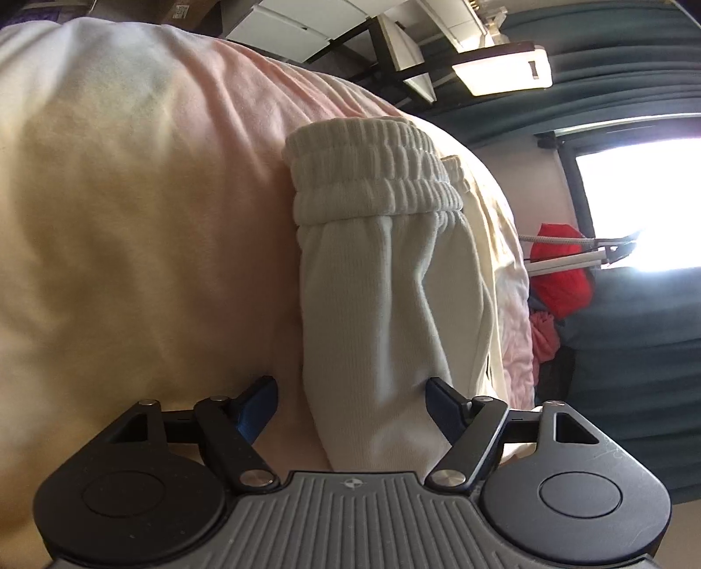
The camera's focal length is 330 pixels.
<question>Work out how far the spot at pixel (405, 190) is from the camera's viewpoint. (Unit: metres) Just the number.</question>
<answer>0.130</answer>
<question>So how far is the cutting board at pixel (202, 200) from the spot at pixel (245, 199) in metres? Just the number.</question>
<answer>No cutting board in view</answer>
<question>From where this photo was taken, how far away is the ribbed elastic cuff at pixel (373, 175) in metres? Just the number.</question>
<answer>0.126</answer>
